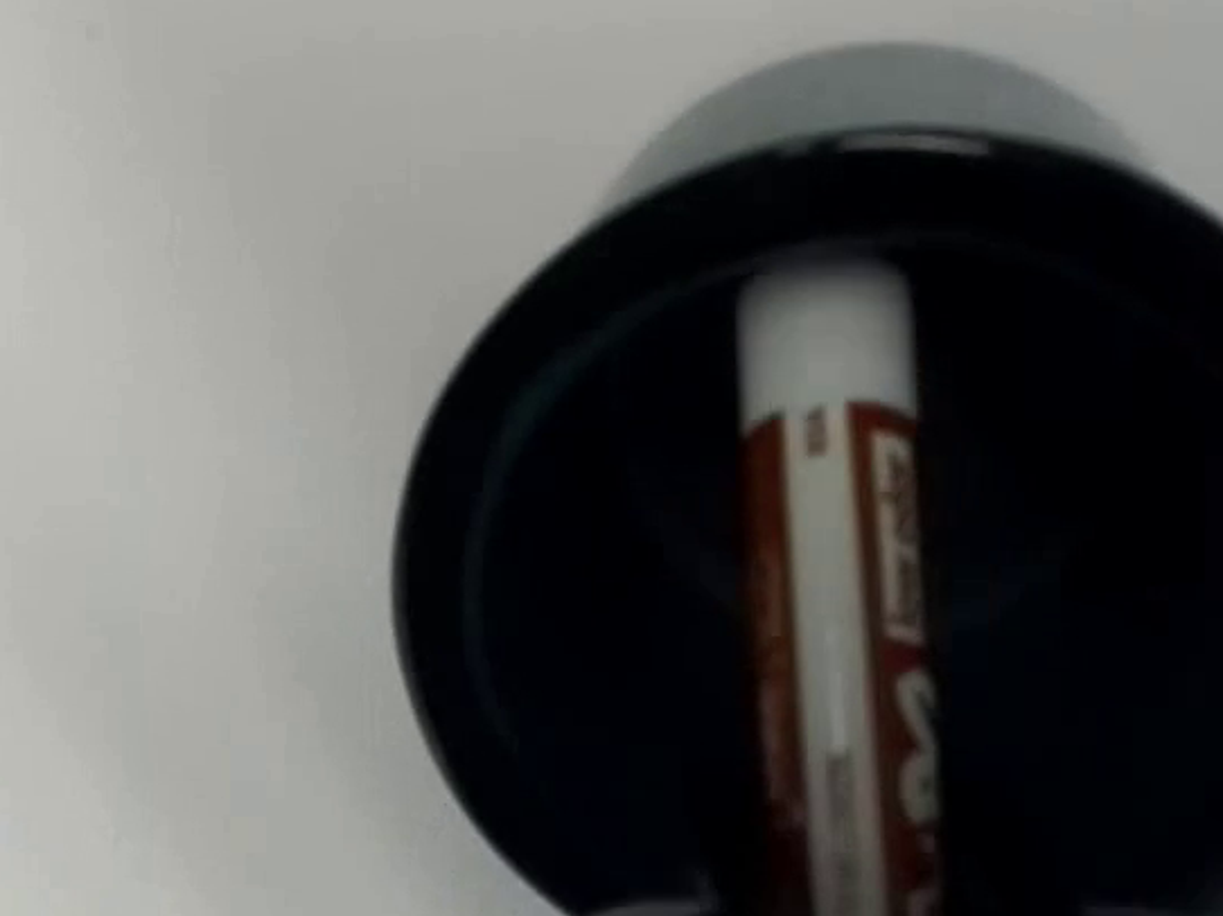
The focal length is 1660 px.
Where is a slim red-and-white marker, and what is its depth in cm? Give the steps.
Location: (824, 310)
Opposite edges: (761, 724), (935, 714)
Apparent span = √((935 − 761)² + (724 − 714)²) = 174 px
Actual span ≈ 1.6 cm
Depth = focal length × actual span / apparent span = 1660 × 1.6 / 174 = 15.3 cm
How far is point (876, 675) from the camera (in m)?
0.151
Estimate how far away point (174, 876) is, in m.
0.322
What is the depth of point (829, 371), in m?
0.157
